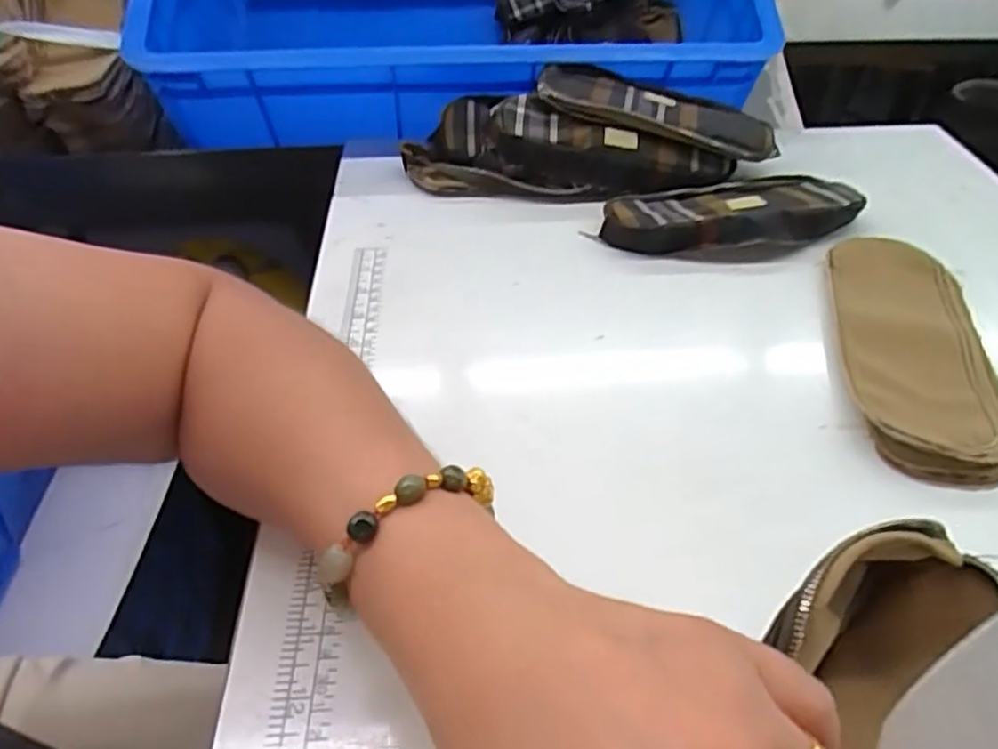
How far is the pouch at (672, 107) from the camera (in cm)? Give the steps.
Opposite edges: (536, 80), (777, 146)
True size ≈ 19.3 cm
Size in pixels = √((777 - 536)² + (146 - 80)²) = 250 px
Focal length ≈ 680 px
Distance from the camera = focal length · true size / size in pixels = 680 · 19.3 / 250 = 52.5 cm
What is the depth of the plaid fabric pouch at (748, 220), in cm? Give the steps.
Opposite edges: (601, 225), (866, 205)
True size ≈ 19.1 cm
Size in pixels = √((866 - 601)² + (225 - 205)²) = 266 px
Distance from the camera = focal length · true size / size in pixels = 680 · 19.1 / 266 = 48.8 cm
